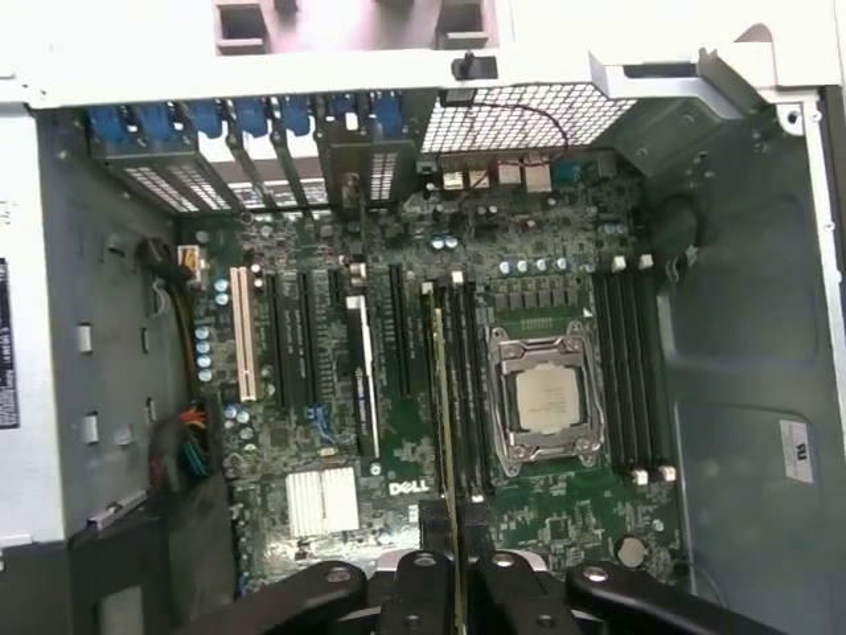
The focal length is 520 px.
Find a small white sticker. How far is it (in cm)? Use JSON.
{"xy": [792, 454], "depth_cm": 26.9}
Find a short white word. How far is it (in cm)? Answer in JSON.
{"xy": [406, 488], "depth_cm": 35.2}
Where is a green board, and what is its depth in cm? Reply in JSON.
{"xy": [537, 500], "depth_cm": 36.1}
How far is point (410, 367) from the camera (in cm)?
35.5
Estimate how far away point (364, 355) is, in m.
0.284
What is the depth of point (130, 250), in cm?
27.3
